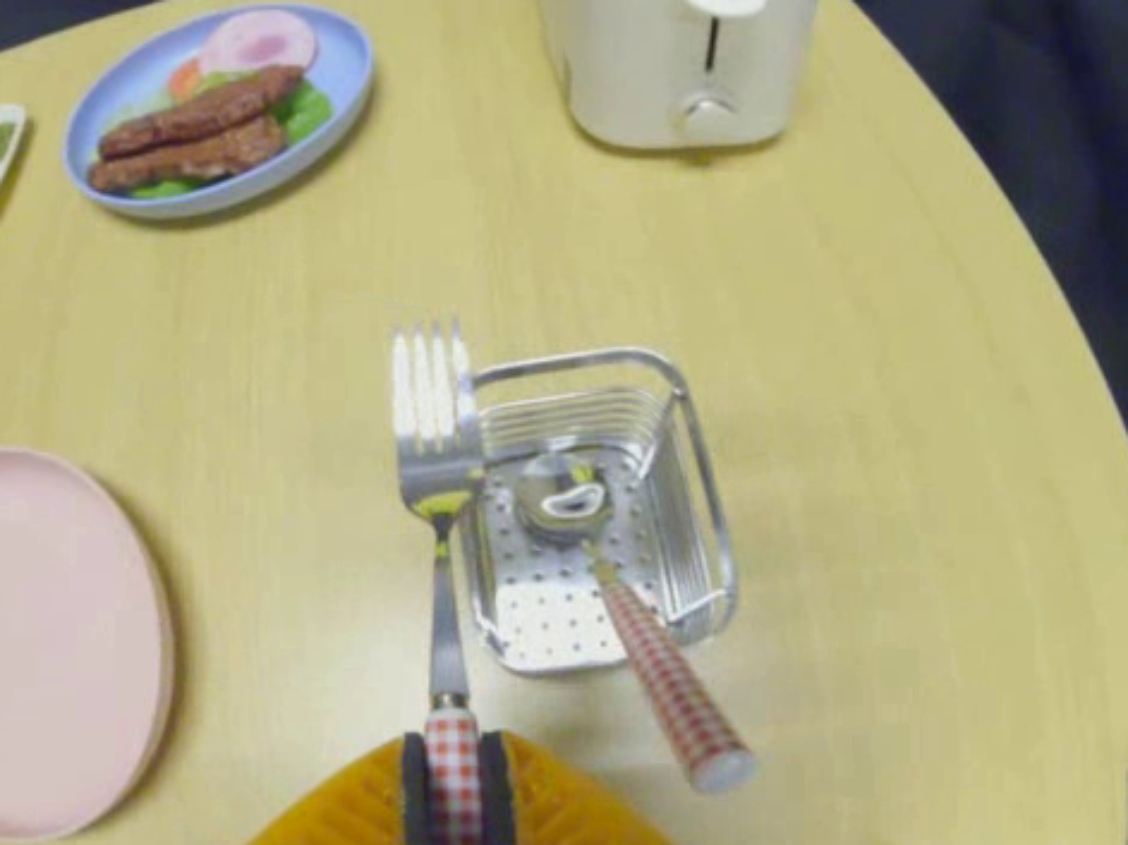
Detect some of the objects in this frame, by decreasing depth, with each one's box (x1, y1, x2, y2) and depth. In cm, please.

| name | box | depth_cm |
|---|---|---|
| blue plate | [62, 2, 374, 220] | 44.6 |
| brown grilled meat | [98, 65, 302, 160] | 40.3 |
| brown grilled meat | [89, 115, 287, 194] | 39.0 |
| metal wire basket | [460, 347, 738, 675] | 29.3 |

